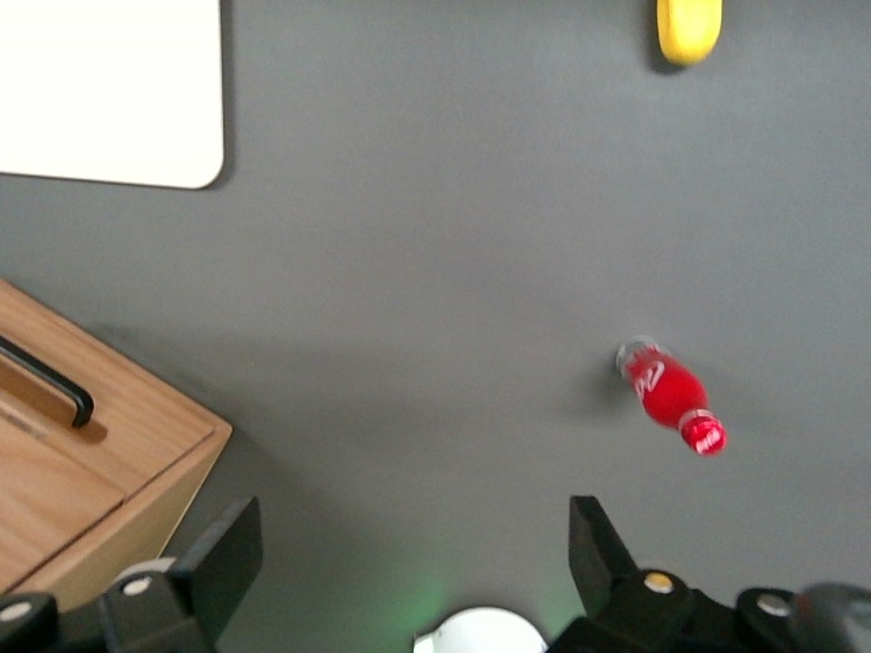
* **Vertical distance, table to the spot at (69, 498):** 20.4 centimetres.
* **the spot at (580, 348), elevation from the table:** 0.0 centimetres.
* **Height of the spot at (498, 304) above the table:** 0.0 centimetres.
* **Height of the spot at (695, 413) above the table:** 16.9 centimetres.
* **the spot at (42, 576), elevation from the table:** 26.7 centimetres.
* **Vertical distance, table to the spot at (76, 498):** 20.1 centimetres.
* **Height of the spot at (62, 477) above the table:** 19.1 centimetres.
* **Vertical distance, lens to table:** 54.4 centimetres.
